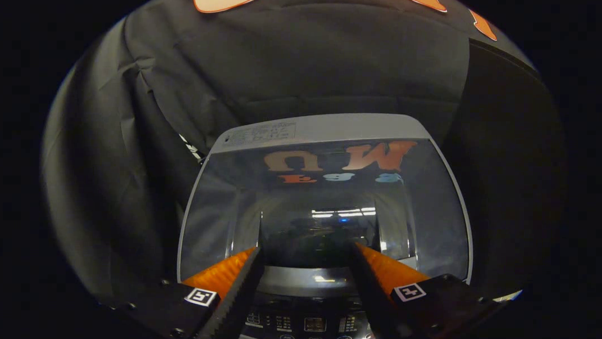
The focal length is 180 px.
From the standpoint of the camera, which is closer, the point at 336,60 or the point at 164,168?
the point at 336,60

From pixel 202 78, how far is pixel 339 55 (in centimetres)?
46.2

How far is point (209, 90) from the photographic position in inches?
20.93

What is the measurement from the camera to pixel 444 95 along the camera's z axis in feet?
1.380

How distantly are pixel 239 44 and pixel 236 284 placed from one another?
61.6cm

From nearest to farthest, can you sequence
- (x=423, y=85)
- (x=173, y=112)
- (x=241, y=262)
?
(x=241, y=262), (x=423, y=85), (x=173, y=112)

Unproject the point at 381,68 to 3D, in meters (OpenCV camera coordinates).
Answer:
(0.234, -0.344, 0.416)

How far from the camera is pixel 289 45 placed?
0.394 meters

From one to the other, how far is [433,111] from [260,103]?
0.610 metres

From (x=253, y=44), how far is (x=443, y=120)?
71.2cm

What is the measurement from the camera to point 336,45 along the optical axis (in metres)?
0.380

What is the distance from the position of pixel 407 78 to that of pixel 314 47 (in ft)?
0.994

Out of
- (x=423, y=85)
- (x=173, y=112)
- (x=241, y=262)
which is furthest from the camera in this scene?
(x=173, y=112)

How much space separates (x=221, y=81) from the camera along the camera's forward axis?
0.503 meters

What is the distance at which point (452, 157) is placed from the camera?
0.604 metres

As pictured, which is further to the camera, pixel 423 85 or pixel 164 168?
pixel 164 168

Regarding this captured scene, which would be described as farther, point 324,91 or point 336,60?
point 324,91

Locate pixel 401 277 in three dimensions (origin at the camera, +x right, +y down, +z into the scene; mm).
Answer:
(64, 78, 81)

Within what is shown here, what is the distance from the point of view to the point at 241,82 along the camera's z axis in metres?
0.508

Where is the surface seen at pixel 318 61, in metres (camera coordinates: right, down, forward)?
(0.047, -0.358, 0.431)

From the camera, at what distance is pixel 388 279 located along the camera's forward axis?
0.269 feet

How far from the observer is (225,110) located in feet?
1.965

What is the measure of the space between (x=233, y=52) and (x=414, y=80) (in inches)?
22.43
